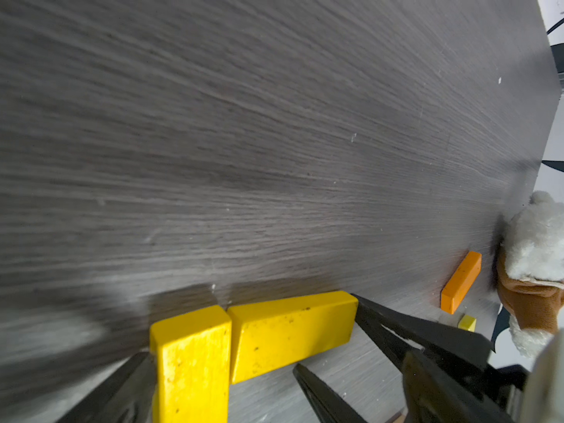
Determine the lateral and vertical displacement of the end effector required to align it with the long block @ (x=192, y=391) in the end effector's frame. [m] 0.031 metres left, 0.011 metres down
